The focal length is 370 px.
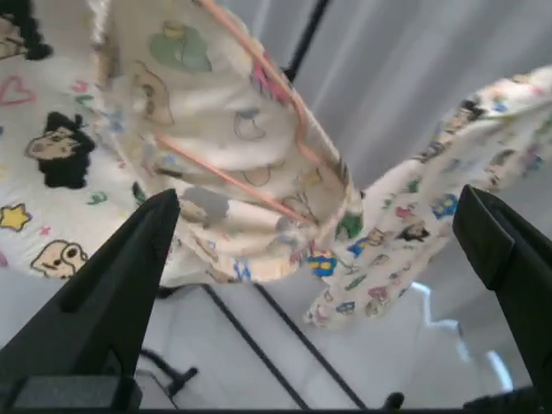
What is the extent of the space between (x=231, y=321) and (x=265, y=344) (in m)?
0.123

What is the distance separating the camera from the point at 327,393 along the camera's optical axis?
3.595 feet

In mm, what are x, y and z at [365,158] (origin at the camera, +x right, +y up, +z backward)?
(335, 184, -1389)

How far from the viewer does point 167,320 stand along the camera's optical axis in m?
1.083

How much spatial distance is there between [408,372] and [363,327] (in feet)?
0.660

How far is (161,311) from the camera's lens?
1095 millimetres

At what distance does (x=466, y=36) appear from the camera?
0.992 meters

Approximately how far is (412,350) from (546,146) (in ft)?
3.205

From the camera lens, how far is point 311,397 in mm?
1078

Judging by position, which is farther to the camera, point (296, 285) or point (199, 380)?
point (296, 285)

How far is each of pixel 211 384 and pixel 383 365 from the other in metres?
0.563

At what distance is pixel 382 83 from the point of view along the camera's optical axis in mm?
1225

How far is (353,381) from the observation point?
114.4cm

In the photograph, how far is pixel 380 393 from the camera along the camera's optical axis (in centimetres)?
114.4

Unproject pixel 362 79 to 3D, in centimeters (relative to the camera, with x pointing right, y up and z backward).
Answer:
(29.8, 43.6, -126.5)

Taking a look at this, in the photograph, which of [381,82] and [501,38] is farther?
[381,82]

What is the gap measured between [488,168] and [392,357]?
92.8 centimetres

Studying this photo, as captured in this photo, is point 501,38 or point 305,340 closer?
point 501,38

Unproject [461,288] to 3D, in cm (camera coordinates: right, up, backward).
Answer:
(63.9, -27.9, -125.3)

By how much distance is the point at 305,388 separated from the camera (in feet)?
3.572

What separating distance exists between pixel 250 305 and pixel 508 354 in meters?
0.914
